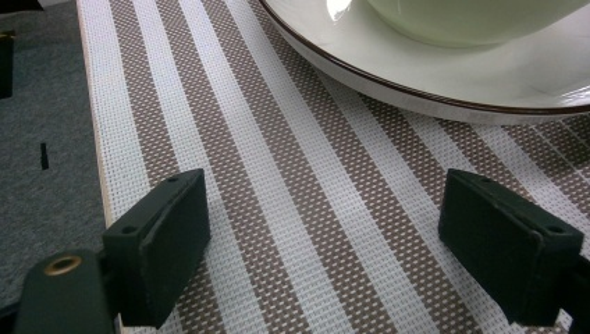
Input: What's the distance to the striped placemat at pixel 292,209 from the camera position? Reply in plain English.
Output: The striped placemat at pixel 292,209 appears at a camera distance of 11 cm.
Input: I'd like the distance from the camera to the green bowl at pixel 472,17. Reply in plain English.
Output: The green bowl at pixel 472,17 lies at roughly 10 cm from the camera.
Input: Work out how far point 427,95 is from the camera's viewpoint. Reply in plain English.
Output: Point 427,95 lies at roughly 9 cm from the camera.
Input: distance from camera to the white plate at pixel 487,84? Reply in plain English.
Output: The camera is separated from the white plate at pixel 487,84 by 13 cm.
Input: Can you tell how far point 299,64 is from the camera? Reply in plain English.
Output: Seen from the camera, point 299,64 lies at a depth of 14 cm.
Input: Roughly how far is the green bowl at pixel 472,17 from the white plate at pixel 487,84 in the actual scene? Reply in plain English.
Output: Between the green bowl at pixel 472,17 and the white plate at pixel 487,84, the distance is 4 cm.
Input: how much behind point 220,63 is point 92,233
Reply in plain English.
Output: The depth of point 92,233 minus the depth of point 220,63 comes out to 62 cm.
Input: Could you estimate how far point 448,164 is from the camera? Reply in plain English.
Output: From the viewpoint of this photo, point 448,164 is 11 cm away.
